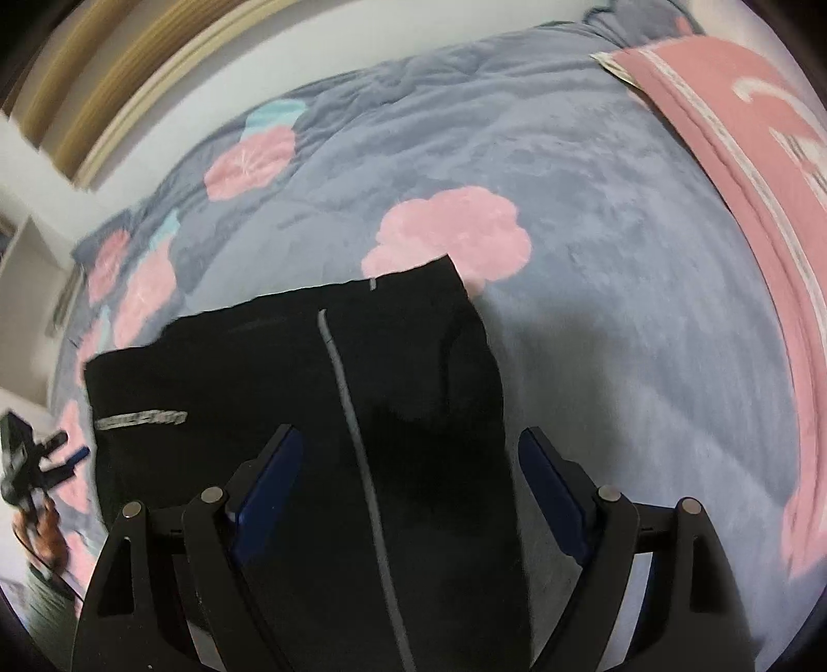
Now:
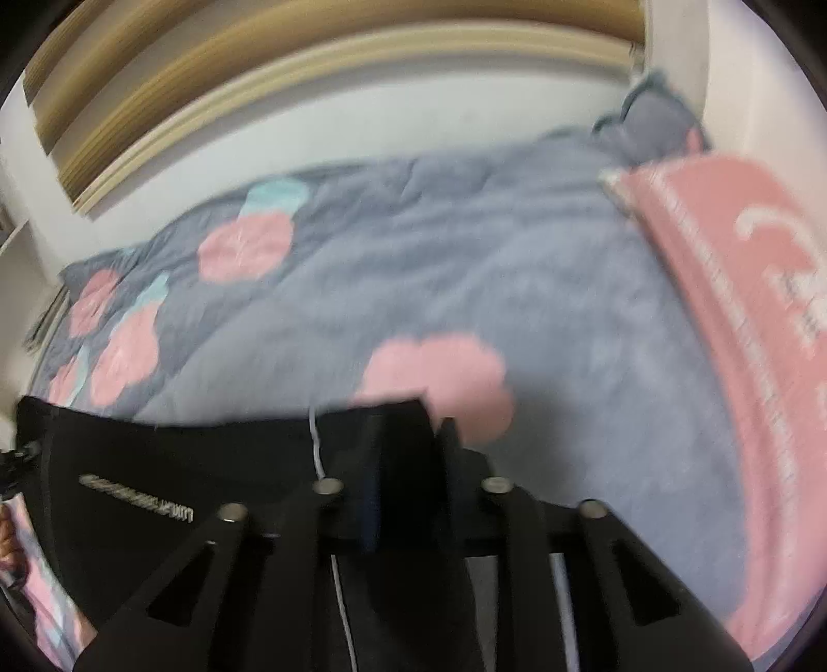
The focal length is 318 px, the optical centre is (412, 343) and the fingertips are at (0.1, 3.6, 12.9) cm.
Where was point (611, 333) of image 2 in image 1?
[622, 180]
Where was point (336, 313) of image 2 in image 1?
[344, 191]
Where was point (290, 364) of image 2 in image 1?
[303, 244]
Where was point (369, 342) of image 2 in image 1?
[379, 207]
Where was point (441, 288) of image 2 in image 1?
[445, 153]
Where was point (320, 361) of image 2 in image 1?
[331, 234]
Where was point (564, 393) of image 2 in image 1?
[582, 229]
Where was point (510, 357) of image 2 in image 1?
[522, 200]
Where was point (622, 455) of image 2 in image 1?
[652, 290]
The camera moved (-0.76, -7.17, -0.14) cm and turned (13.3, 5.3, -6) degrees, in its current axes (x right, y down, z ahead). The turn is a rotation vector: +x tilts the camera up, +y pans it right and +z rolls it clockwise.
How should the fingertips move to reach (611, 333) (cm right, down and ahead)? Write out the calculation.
In image 1: (622, 180)
Lens distortion: too large to triangulate
Depth ≈ 28.4 cm
Right of the camera ≈ 20.7 cm
Down from the camera ≈ -1.1 cm
From the fingertips = (right, down, depth) - fingertips = (20.7, -1.1, 28.4) - (0.1, 3.6, 12.9) = (20.6, -4.7, 15.5) cm
Between the fingers? no
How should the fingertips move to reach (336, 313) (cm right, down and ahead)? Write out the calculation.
In image 1: (344, 191)
Lens distortion: too large to triangulate
Depth ≈ 36.3 cm
Right of the camera ≈ -9.0 cm
Down from the camera ≈ -3.5 cm
From the fingertips = (right, down, depth) - fingertips = (-9.0, -3.5, 36.3) - (0.1, 3.6, 12.9) = (-9.1, -7.1, 23.4) cm
Between the fingers? no
